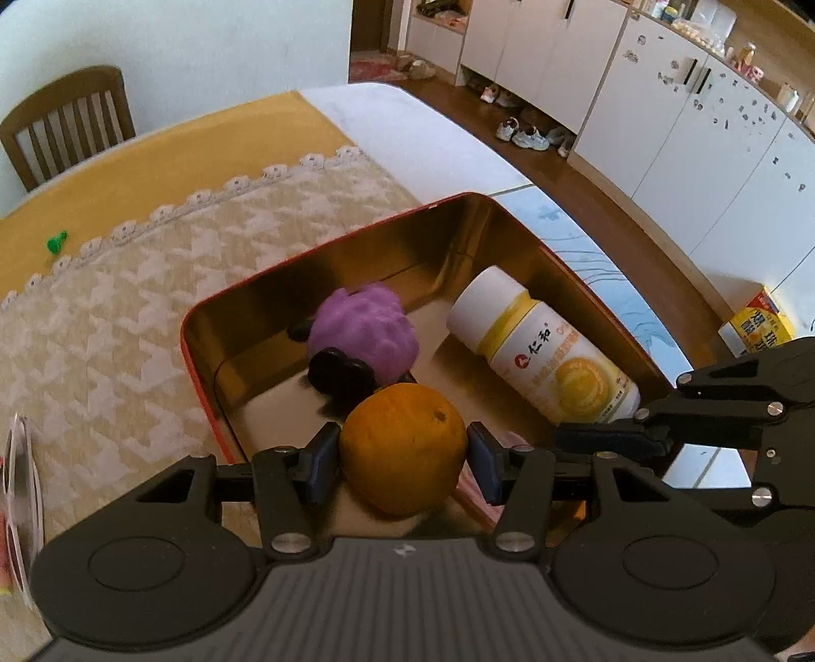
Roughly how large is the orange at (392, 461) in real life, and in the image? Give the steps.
True size ≈ 4.8 cm
Opposite edges: (361, 495), (448, 401)
Size in pixels = √((448 - 361)² + (495 - 401)²) = 128 px
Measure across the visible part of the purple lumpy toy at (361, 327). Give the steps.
True size ≈ 4.9 cm
Opposite edges: (317, 311), (418, 349)
Size in pixels = √((418 - 317)² + (349 - 311)²) = 108 px
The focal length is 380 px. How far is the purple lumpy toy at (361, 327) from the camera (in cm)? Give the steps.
Depth = focal length · true size / size in pixels = 380 · 4.9 / 108 = 17.2 cm
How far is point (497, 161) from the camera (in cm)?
34.7
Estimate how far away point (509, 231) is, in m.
0.207
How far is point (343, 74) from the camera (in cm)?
100.8
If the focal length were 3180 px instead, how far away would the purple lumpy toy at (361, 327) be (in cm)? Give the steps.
Depth = focal length · true size / size in pixels = 3180 · 4.9 / 108 = 144.3 cm
